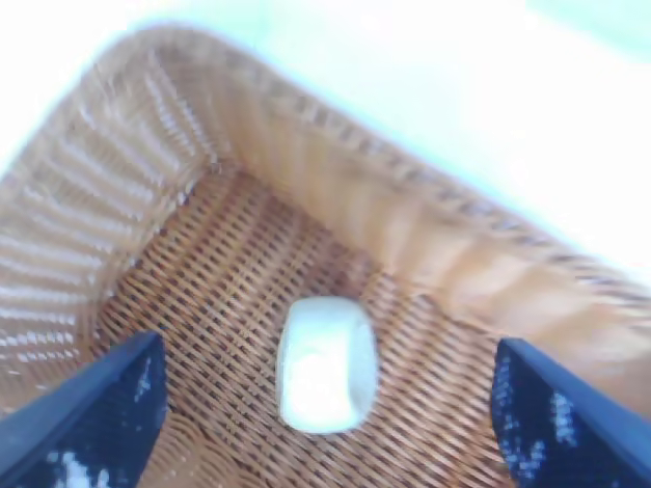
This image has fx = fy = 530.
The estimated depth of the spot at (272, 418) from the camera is 25.7 cm.
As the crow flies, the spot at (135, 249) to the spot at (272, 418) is 11.1 cm.
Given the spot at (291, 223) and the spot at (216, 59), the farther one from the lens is the spot at (291, 223).
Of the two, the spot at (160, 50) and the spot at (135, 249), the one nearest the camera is the spot at (160, 50).
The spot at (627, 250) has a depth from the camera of 26.8 cm.
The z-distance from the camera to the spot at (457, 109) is 28.8 cm.
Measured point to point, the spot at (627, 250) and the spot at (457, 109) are 11.2 cm apart.
